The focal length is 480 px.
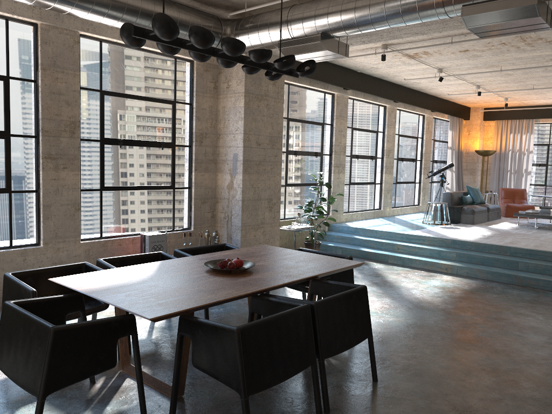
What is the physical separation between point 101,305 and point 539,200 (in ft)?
46.7

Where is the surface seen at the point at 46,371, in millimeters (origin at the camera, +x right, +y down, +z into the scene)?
(-1248, 894, 2596)

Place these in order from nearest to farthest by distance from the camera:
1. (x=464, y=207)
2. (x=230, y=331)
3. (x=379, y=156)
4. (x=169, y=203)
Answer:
(x=230, y=331)
(x=169, y=203)
(x=464, y=207)
(x=379, y=156)

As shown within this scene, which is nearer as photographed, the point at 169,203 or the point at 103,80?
the point at 103,80

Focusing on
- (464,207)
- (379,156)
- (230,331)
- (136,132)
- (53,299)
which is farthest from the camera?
(379,156)

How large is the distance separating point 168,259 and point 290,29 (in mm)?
3145

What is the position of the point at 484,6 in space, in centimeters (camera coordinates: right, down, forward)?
(194, -186, 443)

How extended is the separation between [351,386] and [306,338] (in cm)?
79

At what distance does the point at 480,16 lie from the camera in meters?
4.50

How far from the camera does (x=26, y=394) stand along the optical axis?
335cm

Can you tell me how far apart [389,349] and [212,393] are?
177cm

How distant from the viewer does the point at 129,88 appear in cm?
634

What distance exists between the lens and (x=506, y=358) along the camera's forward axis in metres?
4.26

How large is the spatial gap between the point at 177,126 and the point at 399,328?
4.16 metres

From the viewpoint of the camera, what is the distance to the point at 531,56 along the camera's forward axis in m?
8.26

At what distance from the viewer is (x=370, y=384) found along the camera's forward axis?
3.68 meters

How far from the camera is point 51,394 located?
336 centimetres

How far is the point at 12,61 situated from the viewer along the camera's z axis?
523 cm

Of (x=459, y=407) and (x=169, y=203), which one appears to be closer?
(x=459, y=407)

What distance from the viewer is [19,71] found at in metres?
5.29

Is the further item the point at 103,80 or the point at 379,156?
the point at 379,156

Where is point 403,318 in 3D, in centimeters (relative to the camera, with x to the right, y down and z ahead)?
(141, 124, 530)

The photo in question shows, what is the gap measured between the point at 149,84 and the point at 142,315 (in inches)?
178
